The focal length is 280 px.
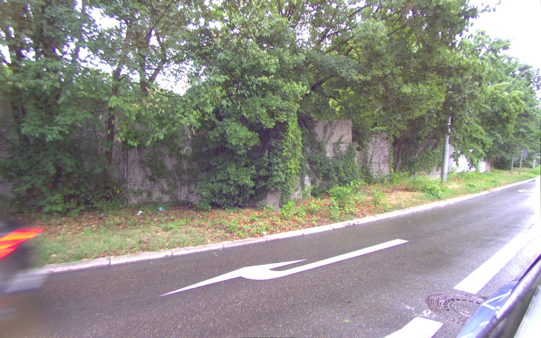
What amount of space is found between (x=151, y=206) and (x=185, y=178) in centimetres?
189

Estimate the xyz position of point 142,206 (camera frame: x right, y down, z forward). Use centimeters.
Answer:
(-367, 115, 823)

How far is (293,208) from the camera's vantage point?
8.44 metres

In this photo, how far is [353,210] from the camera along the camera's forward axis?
27.5ft

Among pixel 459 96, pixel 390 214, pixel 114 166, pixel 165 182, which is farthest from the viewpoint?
pixel 459 96

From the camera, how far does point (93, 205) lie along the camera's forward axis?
7.48 metres

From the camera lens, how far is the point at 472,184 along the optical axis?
16.3 metres

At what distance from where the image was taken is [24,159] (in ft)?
20.2

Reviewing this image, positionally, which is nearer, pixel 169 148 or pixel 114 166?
pixel 114 166

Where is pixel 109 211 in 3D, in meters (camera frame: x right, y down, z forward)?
(-4.15, 1.15, 7.39)

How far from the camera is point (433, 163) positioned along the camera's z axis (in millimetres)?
19145

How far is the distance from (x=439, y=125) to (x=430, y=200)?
8.75 m

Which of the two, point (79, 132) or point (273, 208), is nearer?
point (79, 132)

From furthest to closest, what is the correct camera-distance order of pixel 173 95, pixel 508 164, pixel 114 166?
pixel 508 164
pixel 114 166
pixel 173 95

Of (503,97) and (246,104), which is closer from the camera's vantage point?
(246,104)

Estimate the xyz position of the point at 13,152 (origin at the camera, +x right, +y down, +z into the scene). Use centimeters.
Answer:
(-592, -30, 655)

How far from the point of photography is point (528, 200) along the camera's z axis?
39.3ft

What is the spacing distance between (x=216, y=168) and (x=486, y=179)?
22.5 metres

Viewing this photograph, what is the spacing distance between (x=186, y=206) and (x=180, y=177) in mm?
1664

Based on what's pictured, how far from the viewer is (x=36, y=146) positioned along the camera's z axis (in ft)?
22.1

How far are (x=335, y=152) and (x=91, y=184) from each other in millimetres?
8995

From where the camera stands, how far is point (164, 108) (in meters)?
6.49

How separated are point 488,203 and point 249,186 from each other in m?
10.1
